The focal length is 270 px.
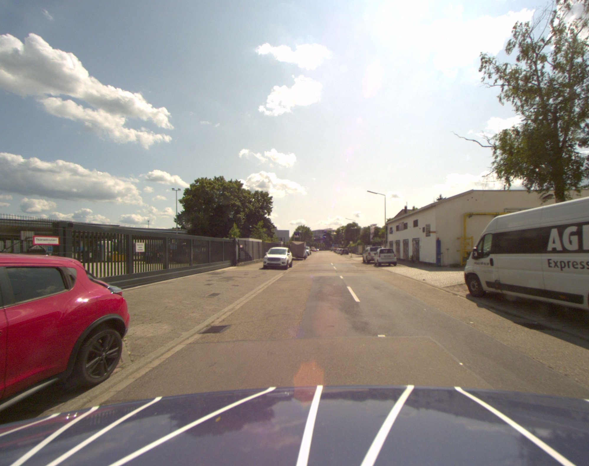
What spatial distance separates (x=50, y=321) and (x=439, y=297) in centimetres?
960

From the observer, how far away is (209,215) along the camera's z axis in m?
40.9

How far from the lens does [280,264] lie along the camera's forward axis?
19.6 meters

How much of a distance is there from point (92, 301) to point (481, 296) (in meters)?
9.08

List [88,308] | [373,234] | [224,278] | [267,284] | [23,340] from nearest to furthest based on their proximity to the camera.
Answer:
[23,340], [88,308], [267,284], [224,278], [373,234]

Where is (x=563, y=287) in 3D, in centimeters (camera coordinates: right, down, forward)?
(532, 107, 476)

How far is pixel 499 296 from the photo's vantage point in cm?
660

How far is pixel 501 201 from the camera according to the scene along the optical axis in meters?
18.8

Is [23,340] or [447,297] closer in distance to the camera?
[23,340]

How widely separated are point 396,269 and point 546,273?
15.4 metres

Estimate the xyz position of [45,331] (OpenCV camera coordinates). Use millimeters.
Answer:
(-2405, 963, 2798)

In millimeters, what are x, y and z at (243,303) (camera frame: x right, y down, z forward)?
(-1593, 2284, 8699)

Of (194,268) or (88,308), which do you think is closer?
(88,308)

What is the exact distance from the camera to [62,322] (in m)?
2.99

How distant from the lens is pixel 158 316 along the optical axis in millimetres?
6685

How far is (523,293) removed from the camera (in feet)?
19.0

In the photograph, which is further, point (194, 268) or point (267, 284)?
point (194, 268)

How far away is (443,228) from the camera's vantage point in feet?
62.9

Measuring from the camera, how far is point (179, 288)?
11.2 meters

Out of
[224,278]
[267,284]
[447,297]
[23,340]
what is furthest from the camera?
[224,278]

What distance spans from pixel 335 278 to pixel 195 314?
9061 mm

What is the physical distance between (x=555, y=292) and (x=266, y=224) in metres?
45.4

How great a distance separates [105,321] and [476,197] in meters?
22.6
